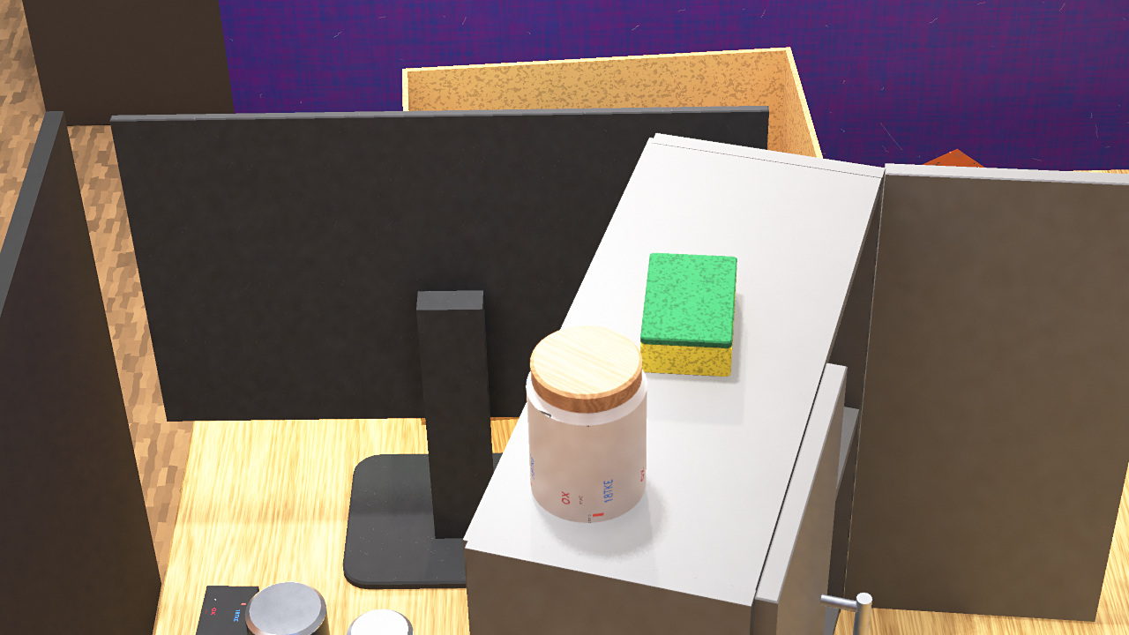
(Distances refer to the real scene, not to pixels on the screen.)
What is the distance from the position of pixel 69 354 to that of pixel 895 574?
38.48 inches

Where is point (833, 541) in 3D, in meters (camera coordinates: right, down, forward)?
(0.230, 0.191, 1.775)

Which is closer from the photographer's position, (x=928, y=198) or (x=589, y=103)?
(x=928, y=198)

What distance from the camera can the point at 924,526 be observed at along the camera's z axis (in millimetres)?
1759

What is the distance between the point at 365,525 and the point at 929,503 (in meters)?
0.52

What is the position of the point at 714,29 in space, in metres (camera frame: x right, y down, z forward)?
(0.169, -0.325, 2.342)

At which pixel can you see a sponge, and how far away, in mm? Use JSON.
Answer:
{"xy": [689, 314], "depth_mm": 1361}

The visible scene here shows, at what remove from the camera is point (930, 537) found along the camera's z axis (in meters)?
1.77

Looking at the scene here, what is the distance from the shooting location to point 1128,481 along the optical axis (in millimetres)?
1949

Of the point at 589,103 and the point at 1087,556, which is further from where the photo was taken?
the point at 589,103

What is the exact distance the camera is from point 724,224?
1.49 m

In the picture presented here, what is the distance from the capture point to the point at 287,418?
183.6 centimetres

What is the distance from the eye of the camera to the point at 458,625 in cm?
182.5

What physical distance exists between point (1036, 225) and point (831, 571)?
1.317 feet

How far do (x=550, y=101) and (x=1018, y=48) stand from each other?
57.8 centimetres

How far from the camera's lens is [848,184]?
4.994ft

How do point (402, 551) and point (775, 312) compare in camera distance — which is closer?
point (775, 312)

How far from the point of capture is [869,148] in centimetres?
244.9
